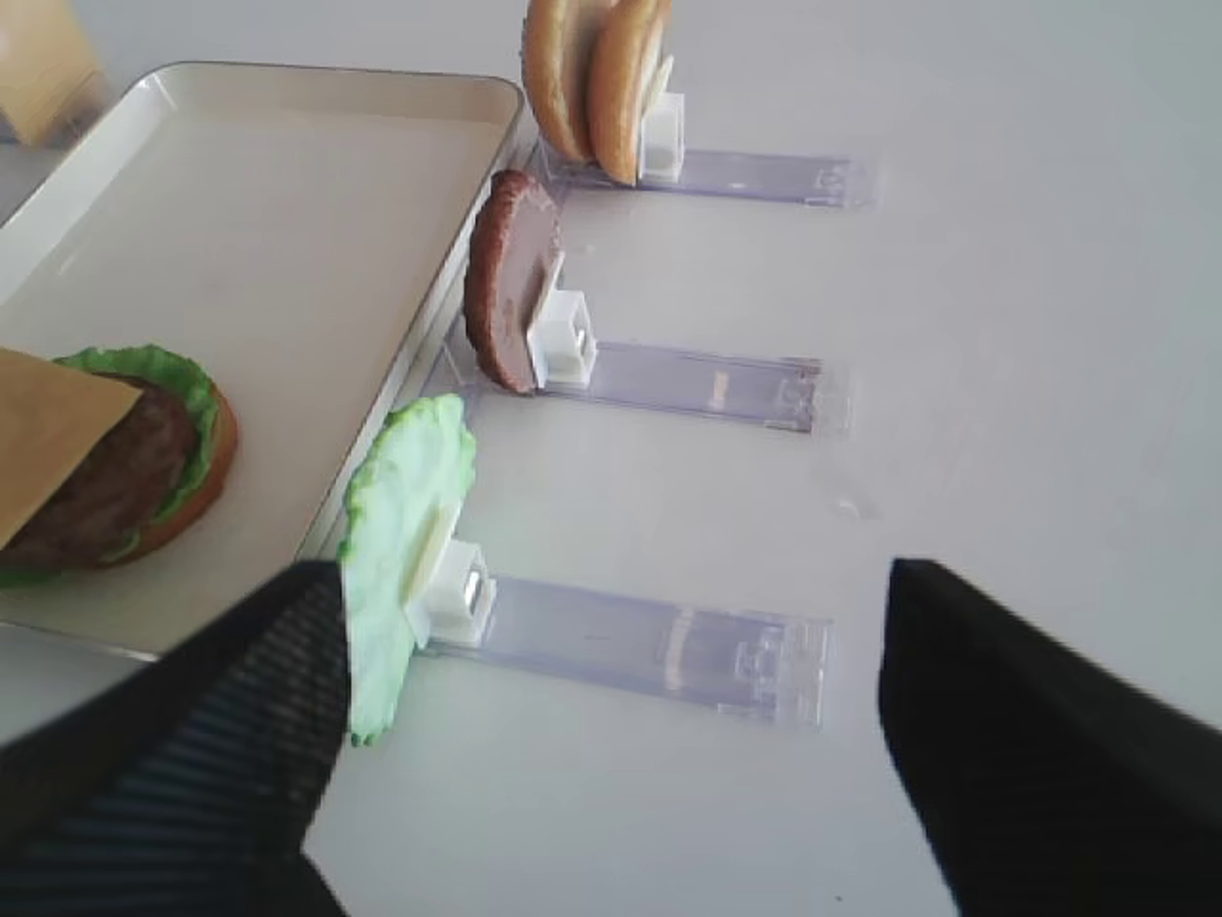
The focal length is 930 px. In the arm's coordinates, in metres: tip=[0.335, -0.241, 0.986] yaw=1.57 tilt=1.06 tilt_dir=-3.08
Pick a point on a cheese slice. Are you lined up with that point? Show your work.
Cheese slice: pixel (58, 411)
Spot straight below the gripper: below the image
Error right in the image: about -0.236 m
Error up in the image: about 0.181 m
Image right, in the arm's axes = (cos(yaw), sin(yaw)) = (cos(1.57), sin(1.57)) = (0.001, 1.000)
Image up, in the arm's axes = (-sin(yaw), cos(yaw)) = (-1.000, 0.001)
Move = error right * image right + error up * image up = -0.236 * (0.001, 1.000) + 0.181 * (-1.000, 0.001) = (-0.181, -0.236) m
Goal = tip + move = (0.335, -0.241) + (-0.181, -0.236) = (0.154, -0.477) m
Distance to move = sqrt((-0.181)^2 + (-0.236)^2) = 0.297 m
Lined up (within 0.02 m)? 0.297 >= 0.02, so no
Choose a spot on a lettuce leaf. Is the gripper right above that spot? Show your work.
Lettuce leaf: pixel (417, 469)
Spot straight below the gripper: below the image
Error right in the image: about -0.076 m
Error up in the image: about 0.122 m
Image right, in the arm's axes = (cos(yaw), sin(yaw)) = (cos(1.57), sin(1.57)) = (0.001, 1.000)
Image up, in the arm's axes = (-sin(yaw), cos(yaw)) = (-1.000, 0.001)
Move = error right * image right + error up * image up = -0.076 * (0.001, 1.000) + 0.122 * (-1.000, 0.001) = (-0.122, -0.076) m
Goal = tip + move = (0.335, -0.241) + (-0.122, -0.076) = (0.213, -0.317) m
Distance to move = sqrt((-0.122)^2 + (-0.076)^2) = 0.144 m
Lined up (within 0.02 m)? 0.144 >= 0.02, so no
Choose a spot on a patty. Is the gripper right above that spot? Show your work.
Patty: pixel (128, 472)
Spot straight below the gripper: below the image
Error right in the image: about -0.203 m
Error up in the image: about 0.156 m
Image right, in the arm's axes = (cos(yaw), sin(yaw)) = (cos(1.57), sin(1.57)) = (0.001, 1.000)
Image up, in the arm's axes = (-sin(yaw), cos(yaw)) = (-1.000, 0.001)
Move = error right * image right + error up * image up = -0.203 * (0.001, 1.000) + 0.156 * (-1.000, 0.001) = (-0.156, -0.203) m
Goal = tip + move = (0.335, -0.241) + (-0.156, -0.203) = (0.179, -0.444) m
Distance to move = sqrt((-0.156)^2 + (-0.203)^2) = 0.256 m
Lined up (within 0.02 m)? 0.256 >= 0.02, so no
